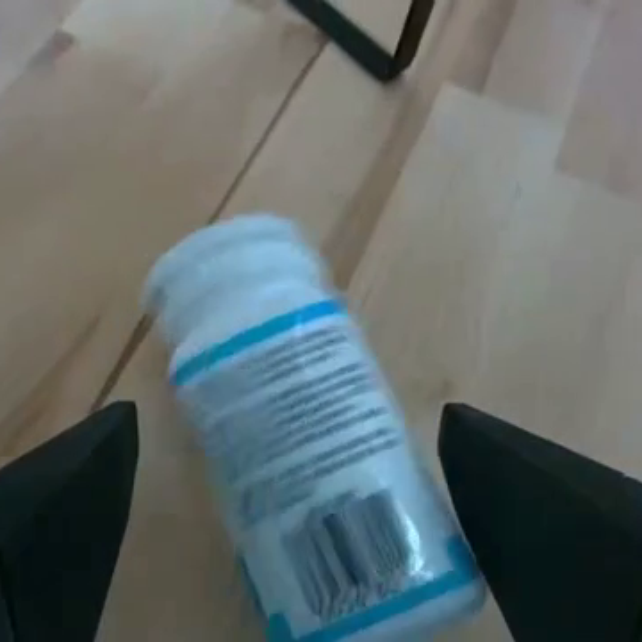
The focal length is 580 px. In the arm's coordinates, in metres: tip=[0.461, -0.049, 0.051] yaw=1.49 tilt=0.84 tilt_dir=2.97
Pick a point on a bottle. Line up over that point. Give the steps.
Bottle: pixel (300, 453)
Where the gripper would land: (292, 427)
Error right in the picture ≈ -0.003 m
Error up in the picture ≈ -0.011 m
Picture right, in the arm's axes = (cos(yaw), sin(yaw)) = (cos(1.49), sin(1.49)) = (0.081, 0.997)
Picture up, in the arm's axes = (-sin(yaw), cos(yaw)) = (-0.997, 0.081)
Move = error right × picture right + error up × picture up = -0.003 × (0.081, 0.997) + (-0.011) × (-0.997, 0.081) = (0.011, -0.004) m
Goal = tip + move = (0.461, -0.049) + (0.011, -0.004) = (0.472, -0.053) m
Length of the move = √(0.011² + (-0.004)²) = 0.012 m
Lined up before the move (within 0.02 m)? 0.012 < 0.02, so yes
